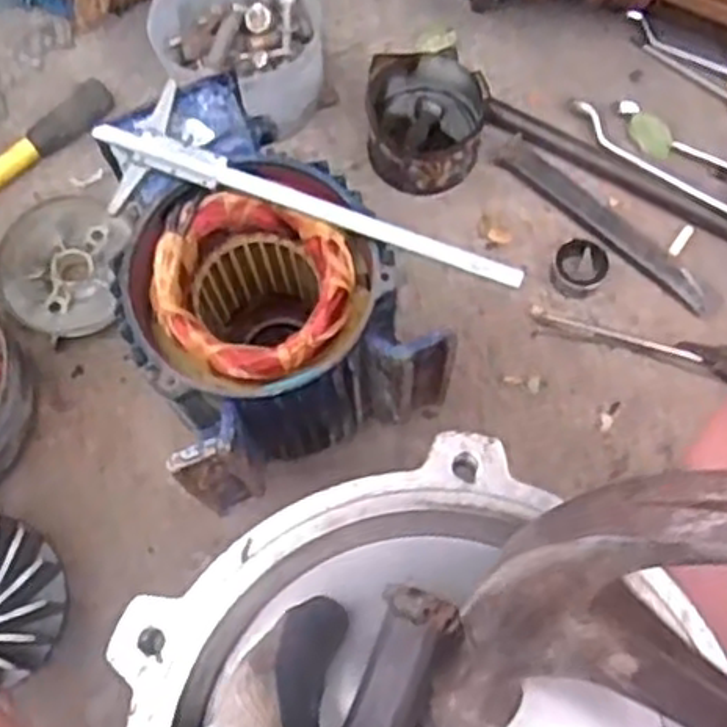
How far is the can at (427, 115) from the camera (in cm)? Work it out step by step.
Opposite edges: (427, 52), (427, 196)
Real span ~ 12.7 cm
Span in the image = 196 - 52 = 144 px
Focal length ~ 970 px
Distance = focal length * real span / span in the image = 970 * 12.7 / 144 = 85.5 cm
